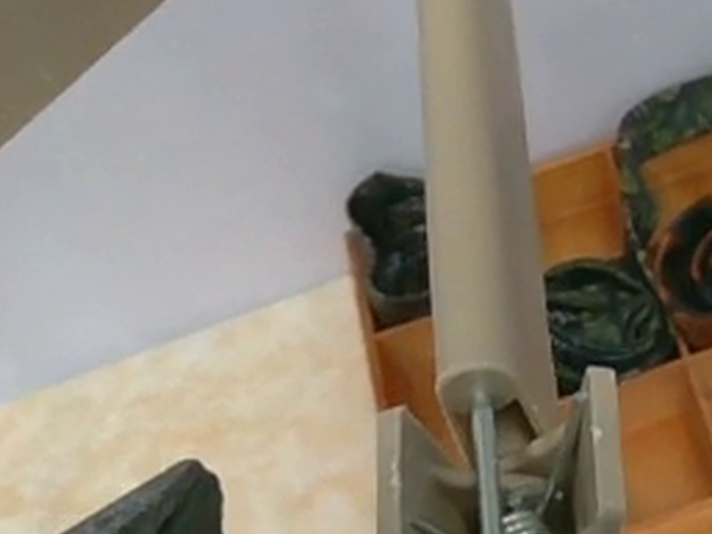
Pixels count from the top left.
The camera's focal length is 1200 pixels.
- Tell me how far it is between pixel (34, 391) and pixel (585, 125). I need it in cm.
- about 41.4 centimeters
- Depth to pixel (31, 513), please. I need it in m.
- about 0.787 meters
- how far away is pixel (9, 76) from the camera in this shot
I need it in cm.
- about 24.3 centimeters
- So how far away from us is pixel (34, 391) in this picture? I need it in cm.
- about 85.1 centimeters
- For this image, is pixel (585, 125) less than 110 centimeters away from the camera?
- yes
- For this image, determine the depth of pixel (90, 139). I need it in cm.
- about 71.6 centimeters
